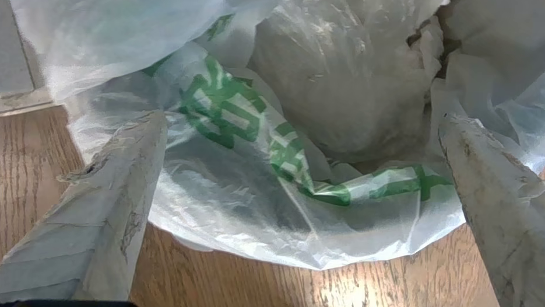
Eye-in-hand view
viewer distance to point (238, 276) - 0.489 metres
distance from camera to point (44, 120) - 0.458 metres
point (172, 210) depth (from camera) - 0.131 metres
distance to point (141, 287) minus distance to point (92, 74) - 0.377 metres
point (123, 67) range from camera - 0.112 metres
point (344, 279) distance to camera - 0.492 metres
